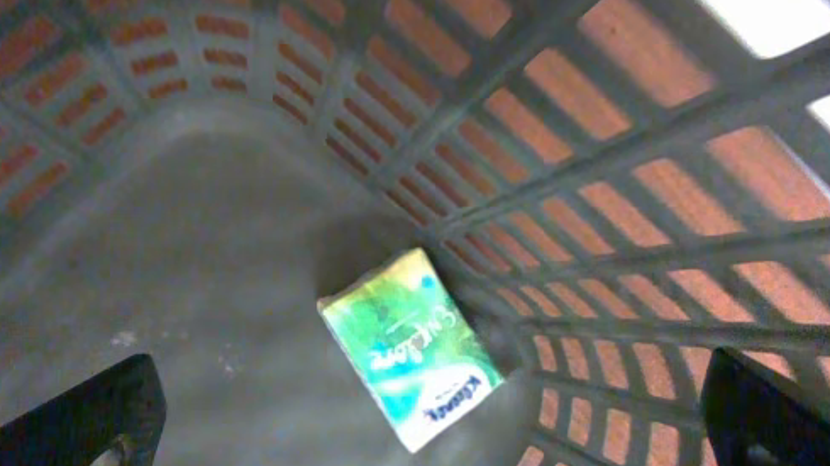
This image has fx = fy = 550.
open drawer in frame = N
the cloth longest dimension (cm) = cloth not visible
